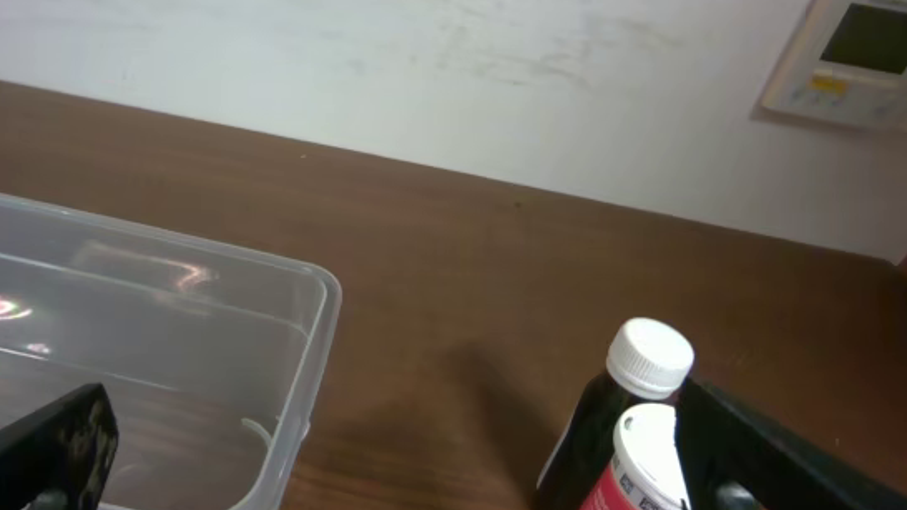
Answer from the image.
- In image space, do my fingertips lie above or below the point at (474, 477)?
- above
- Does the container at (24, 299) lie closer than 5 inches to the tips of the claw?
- nope
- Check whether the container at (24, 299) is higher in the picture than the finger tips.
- yep
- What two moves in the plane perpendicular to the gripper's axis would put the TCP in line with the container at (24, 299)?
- left 7.3 inches and down 3.4 inches
